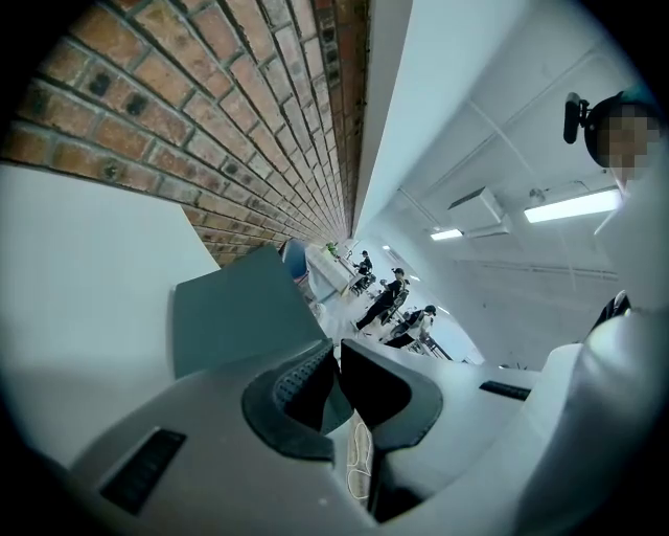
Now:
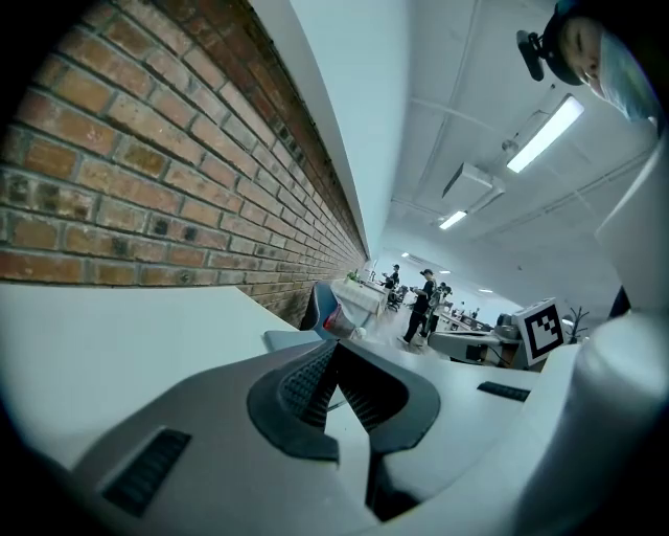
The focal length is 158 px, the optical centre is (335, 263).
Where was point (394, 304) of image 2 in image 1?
[358, 288]
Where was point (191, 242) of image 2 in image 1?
[134, 118]
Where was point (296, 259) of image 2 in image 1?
[276, 201]
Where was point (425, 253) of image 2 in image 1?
[406, 254]
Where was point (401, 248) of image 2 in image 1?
[386, 240]
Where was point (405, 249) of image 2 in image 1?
[388, 242]
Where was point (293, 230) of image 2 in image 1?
[285, 162]
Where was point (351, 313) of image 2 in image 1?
[316, 284]
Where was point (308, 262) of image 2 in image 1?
[290, 212]
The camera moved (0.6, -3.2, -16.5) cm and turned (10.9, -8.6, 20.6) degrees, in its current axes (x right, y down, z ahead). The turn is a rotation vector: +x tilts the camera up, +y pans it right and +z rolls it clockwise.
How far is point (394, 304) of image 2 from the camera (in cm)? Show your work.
Same point in image 1: (358, 288)
Lens distortion: small
Corrected for the turn = (358, 288) rotated by (-10.9, 8.6, -20.6) degrees = (398, 306)
Shift in x = 398 - 394 = 4 px, too small to triangulate
Depth ≈ 513.2 cm
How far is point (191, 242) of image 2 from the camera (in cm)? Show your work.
Same point in image 1: (134, 118)
Lens distortion: too large to triangulate
Depth ≈ 33.1 cm
